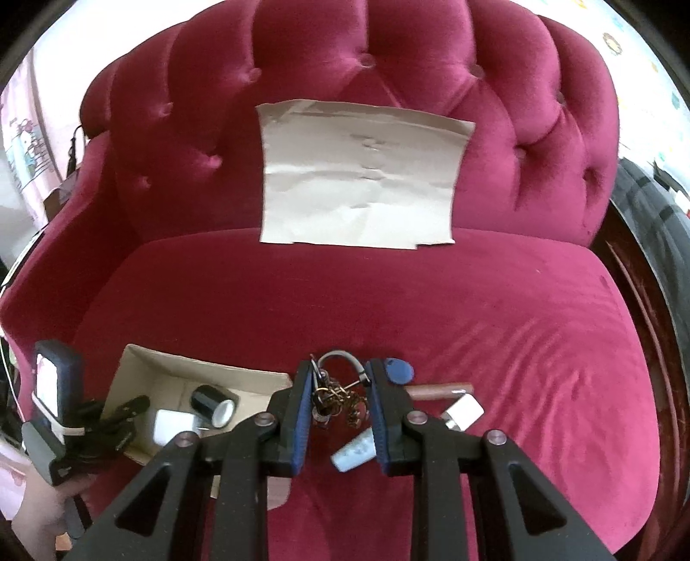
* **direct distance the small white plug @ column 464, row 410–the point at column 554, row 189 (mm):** 435
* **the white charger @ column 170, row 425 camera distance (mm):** 217
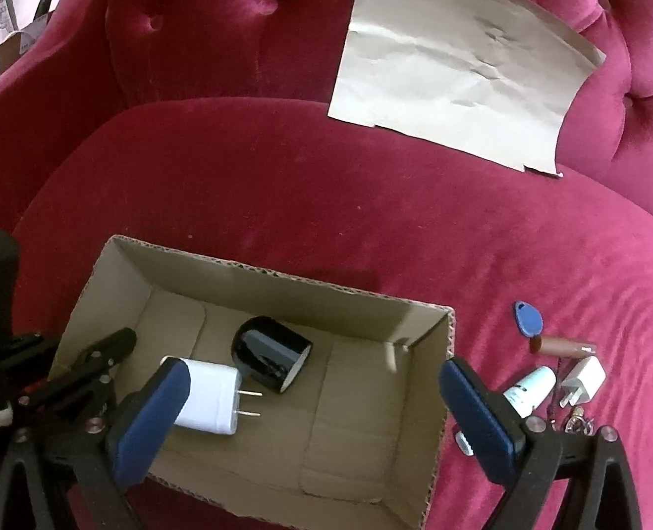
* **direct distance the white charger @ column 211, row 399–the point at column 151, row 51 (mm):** 491
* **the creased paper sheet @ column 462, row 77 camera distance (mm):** 292
